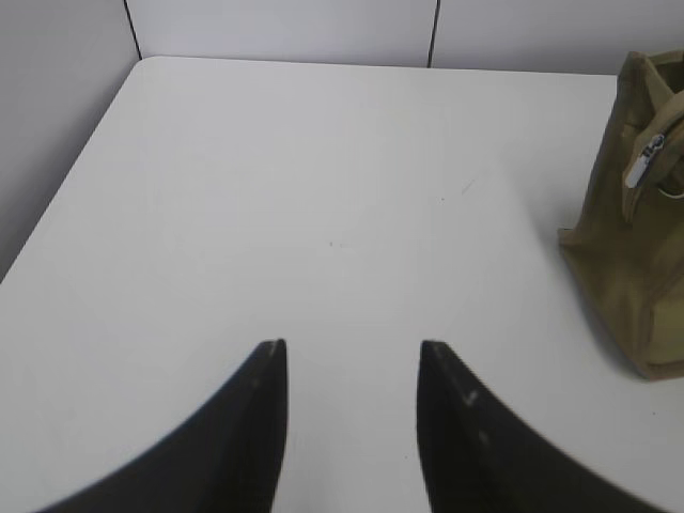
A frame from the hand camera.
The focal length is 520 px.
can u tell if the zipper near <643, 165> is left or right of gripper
With respect to the fingers, the zipper near <643, 165> is located on the right.
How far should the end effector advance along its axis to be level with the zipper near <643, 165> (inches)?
The remaining forward travel before the fingers are even with the zipper near <643, 165> is 8.9 inches.
